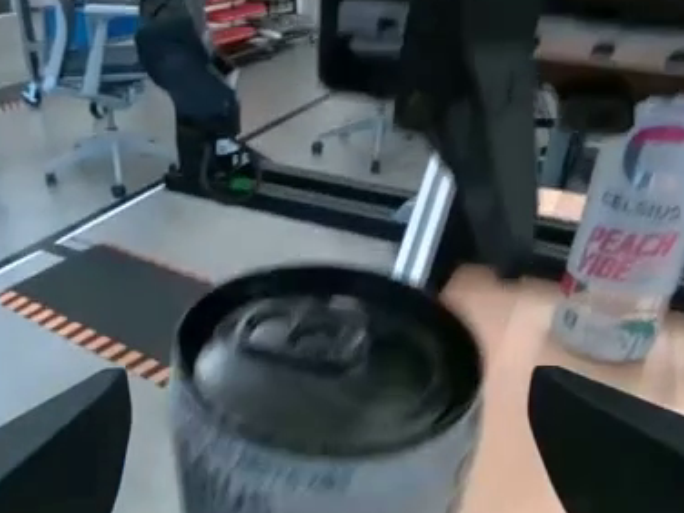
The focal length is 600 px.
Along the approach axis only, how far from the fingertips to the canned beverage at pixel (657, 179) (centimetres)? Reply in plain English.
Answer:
The forward offset of the canned beverage at pixel (657, 179) from the gripper's fingertips along the tool axis is 19.5 centimetres.
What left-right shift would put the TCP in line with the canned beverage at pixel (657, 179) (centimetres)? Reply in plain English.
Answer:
To be in line with the canned beverage at pixel (657, 179), the fingertips should slide 18.0 centimetres to the right.
